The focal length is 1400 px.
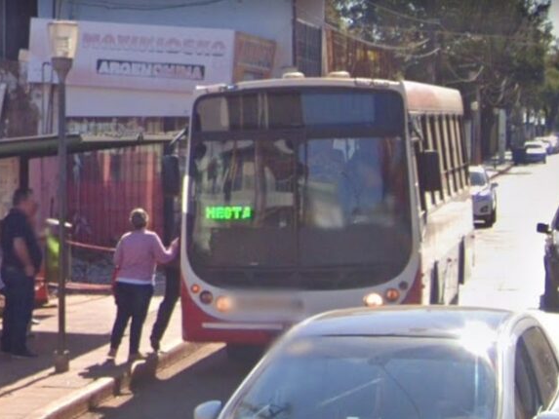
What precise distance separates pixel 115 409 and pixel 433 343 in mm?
6654

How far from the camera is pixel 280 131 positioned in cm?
1391

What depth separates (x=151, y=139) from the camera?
17.0 m

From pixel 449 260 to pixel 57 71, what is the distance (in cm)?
587

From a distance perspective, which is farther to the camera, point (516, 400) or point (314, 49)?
point (314, 49)

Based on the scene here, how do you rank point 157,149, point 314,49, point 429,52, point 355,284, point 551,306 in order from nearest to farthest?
point 355,284, point 551,306, point 157,149, point 314,49, point 429,52

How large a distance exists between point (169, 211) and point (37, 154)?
11.0 feet

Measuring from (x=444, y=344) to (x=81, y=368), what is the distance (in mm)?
8167

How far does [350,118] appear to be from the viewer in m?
13.8

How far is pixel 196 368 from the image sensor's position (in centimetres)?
1571

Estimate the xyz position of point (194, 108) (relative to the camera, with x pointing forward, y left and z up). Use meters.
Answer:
(14.08, 0.85, 1.01)

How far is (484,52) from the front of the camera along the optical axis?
239ft

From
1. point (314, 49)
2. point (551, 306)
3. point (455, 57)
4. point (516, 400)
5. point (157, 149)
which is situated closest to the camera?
point (516, 400)

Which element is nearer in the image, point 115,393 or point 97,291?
point 115,393

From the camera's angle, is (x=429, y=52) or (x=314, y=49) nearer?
(x=314, y=49)

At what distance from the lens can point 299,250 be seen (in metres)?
13.8

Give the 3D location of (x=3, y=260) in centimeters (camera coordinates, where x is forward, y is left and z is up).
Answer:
(1479, 291, -54)

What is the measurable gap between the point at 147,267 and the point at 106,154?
11754 mm

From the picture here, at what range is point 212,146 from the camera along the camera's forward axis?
46.0 ft

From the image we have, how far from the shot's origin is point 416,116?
14.6 meters

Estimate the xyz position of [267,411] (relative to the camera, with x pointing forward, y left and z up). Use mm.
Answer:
(6774, 57, -978)

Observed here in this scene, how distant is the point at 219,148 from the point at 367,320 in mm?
6839

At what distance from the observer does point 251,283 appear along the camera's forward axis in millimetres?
13876
